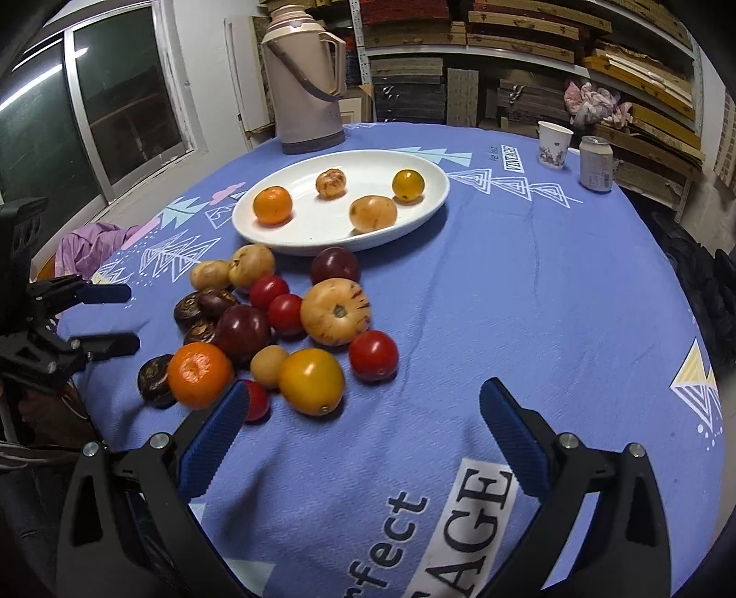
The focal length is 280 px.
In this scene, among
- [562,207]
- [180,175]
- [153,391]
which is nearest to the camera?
[153,391]

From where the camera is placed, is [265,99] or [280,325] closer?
[280,325]

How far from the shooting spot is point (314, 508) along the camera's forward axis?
0.115 m

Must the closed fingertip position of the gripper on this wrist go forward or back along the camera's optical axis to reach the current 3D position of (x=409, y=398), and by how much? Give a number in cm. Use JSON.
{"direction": "forward", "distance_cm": 3.0}

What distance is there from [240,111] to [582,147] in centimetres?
169.3

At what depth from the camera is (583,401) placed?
0.437 feet

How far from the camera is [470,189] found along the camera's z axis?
34.3 centimetres

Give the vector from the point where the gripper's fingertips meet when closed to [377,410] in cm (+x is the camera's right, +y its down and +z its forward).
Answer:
(0.7, 2.6, 2.8)

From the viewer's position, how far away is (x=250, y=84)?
121.7 centimetres

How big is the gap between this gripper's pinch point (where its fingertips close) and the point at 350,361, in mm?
37

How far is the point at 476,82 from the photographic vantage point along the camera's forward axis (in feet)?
3.254

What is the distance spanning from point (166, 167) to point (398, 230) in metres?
1.499

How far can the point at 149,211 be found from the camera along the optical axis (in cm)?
103.0

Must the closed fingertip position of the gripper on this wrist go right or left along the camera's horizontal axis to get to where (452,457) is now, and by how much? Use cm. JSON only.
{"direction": "right", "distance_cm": 4.6}

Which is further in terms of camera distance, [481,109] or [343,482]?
[481,109]

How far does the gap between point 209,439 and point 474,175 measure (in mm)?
443

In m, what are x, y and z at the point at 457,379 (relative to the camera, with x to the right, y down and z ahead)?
(0.058, 0.047, 0.164)

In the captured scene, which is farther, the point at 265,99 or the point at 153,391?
the point at 265,99

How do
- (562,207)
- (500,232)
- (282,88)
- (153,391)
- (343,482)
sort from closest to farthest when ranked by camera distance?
1. (343,482)
2. (153,391)
3. (500,232)
4. (562,207)
5. (282,88)

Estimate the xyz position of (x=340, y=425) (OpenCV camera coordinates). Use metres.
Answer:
(-0.013, 0.071, 0.152)

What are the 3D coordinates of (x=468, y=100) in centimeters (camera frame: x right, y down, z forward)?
(53.1, -102.0, 108.2)

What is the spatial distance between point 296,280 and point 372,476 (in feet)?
0.575

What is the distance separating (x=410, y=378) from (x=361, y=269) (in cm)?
11.3

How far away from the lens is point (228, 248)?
1.007 feet

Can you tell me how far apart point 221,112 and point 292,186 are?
139.3 centimetres

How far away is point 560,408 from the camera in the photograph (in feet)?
0.443

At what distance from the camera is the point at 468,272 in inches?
9.09
